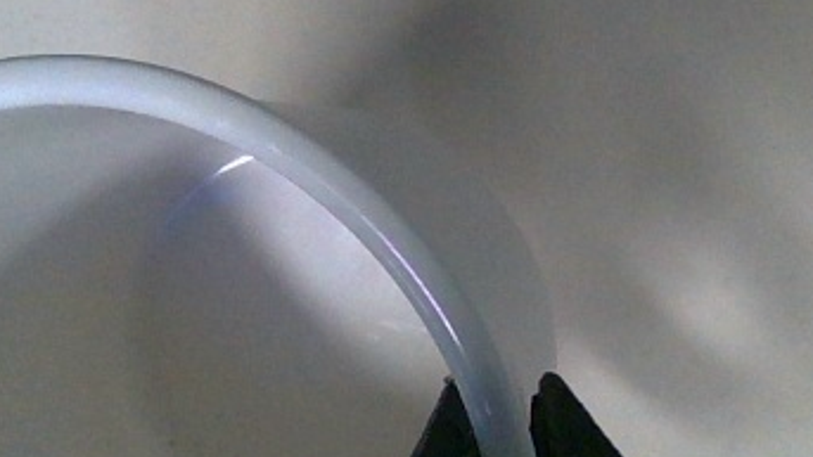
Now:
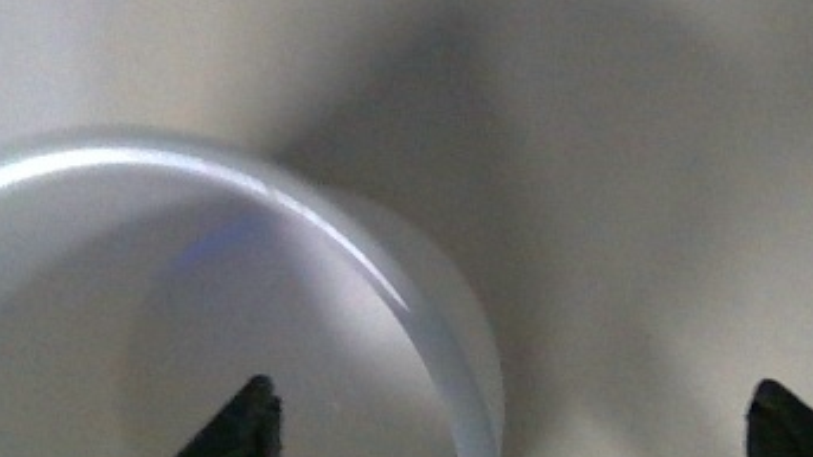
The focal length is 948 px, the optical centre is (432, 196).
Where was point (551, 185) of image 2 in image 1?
[541, 196]
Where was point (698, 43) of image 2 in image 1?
[654, 55]
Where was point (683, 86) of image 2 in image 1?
[646, 94]
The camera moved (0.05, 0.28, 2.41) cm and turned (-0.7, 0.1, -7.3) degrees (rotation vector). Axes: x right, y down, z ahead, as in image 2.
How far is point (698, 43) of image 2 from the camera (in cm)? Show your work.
Same point in image 1: (654, 55)
Lens distortion: small
With the camera's turn undone = (654, 55) rotated by (0.7, -0.1, 7.3) degrees = (670, 73)
Disparity in y = 73 − 43 = 30 px
Pixels from centre = 73 − 196 = -123 px
Depth = (focal length × move down − pixels from centre × move ahead) / disparity = (948 × 0.28 − (-123) × 2.41) / 30 = (265.44 − (-296.43)) / 30 = 561.87 / 30 = 18.7 cm
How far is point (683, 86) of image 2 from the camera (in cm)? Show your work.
Same point in image 1: (646, 94)
Lens distortion: small
With the camera's turn undone = (646, 94) rotated by (0.7, -0.1, 7.3) degrees = (656, 110)
Disparity in x = 656 − 683 = -27 px
Pixels from centre = 656 − 432 = 224 px
Depth = (focal length × move right − pixels from centre × move ahead) / disparity = (948 × 0.05 − 224 × 2.41) / (-27) = (47.4 − 539.84) / (-27) = -492.44 / (-27) = 18.2 cm
